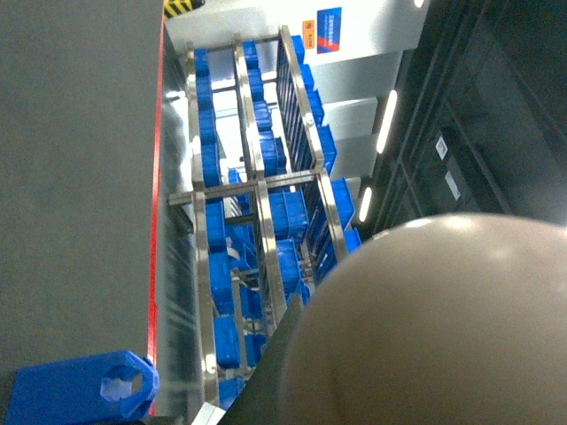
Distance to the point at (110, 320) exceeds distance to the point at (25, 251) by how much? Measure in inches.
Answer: 5.2 inches
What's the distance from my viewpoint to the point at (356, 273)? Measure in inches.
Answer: 3.3 inches
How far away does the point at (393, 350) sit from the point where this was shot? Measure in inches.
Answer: 2.8 inches
